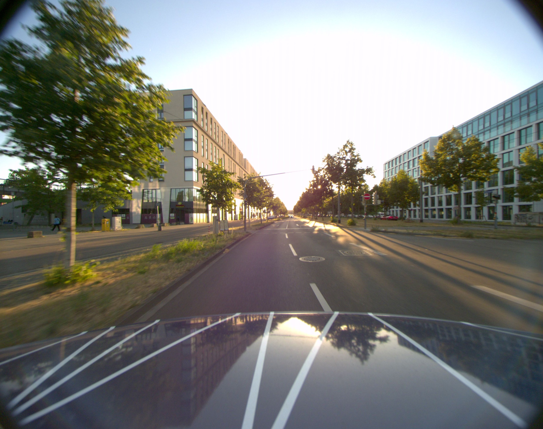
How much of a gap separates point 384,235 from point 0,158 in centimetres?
1640

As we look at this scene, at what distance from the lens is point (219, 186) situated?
494 inches

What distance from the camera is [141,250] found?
10.8 meters

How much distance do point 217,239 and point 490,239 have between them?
15.2 meters

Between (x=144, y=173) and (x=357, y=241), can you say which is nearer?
(x=144, y=173)

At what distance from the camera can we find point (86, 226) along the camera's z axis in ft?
101

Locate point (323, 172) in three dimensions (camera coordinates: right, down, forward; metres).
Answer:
(8.17, -7.10, 30.39)

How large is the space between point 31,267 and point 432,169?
31180mm

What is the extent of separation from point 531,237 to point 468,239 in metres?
4.25

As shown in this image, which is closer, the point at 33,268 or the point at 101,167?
the point at 101,167

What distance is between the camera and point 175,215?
1428 inches

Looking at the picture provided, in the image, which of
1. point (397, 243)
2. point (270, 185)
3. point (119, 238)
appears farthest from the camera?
point (270, 185)

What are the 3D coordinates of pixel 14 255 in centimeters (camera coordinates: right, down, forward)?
(-1236, 186, 913)

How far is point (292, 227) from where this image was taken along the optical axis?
24.2 m

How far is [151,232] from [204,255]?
53.9ft

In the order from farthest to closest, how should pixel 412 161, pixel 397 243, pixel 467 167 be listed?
pixel 412 161
pixel 467 167
pixel 397 243

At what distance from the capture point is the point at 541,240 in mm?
9489

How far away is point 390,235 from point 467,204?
163ft

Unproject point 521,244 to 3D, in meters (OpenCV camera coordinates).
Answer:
(11.08, 1.25, 8.48)

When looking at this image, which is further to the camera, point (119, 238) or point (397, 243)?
point (119, 238)

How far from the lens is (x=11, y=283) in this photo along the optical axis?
5.34 m

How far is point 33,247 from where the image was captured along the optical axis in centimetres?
1092

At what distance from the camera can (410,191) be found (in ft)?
100
